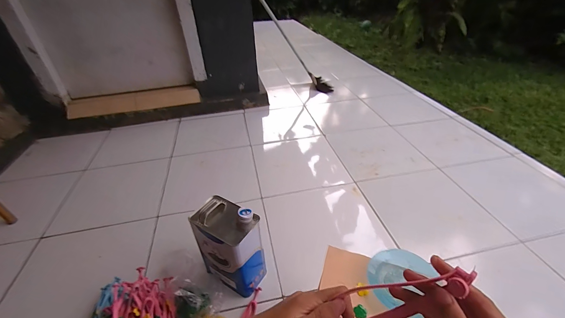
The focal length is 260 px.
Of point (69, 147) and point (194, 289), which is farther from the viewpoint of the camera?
point (69, 147)

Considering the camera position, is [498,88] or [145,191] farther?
[498,88]

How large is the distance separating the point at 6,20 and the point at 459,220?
1.977m

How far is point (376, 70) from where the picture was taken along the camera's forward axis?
2.028 metres

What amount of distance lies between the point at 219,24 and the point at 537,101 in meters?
2.234

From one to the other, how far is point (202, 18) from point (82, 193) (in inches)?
39.68

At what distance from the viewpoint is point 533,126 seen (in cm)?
170.4

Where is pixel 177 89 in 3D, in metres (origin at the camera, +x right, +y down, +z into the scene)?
(-0.615, -0.407, 1.522)

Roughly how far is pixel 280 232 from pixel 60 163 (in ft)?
3.478

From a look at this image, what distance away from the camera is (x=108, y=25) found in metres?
1.340

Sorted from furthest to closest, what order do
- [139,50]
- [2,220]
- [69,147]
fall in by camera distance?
1. [139,50]
2. [69,147]
3. [2,220]

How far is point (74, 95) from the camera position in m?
1.409

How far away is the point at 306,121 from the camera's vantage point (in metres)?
2.240

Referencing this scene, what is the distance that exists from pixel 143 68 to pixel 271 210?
1.154m

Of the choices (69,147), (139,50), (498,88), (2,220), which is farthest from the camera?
(498,88)

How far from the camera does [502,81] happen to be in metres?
2.033

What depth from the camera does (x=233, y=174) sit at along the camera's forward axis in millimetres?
1152

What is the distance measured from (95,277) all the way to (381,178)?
1.042 metres

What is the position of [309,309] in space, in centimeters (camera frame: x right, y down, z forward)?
(2.6, 14.5, 25.0)

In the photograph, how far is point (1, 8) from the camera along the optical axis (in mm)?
1071

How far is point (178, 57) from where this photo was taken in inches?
61.36

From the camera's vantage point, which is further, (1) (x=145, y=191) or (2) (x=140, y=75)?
(2) (x=140, y=75)

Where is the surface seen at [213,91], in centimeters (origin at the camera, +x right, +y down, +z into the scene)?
(-41.2, -40.2, 155.8)
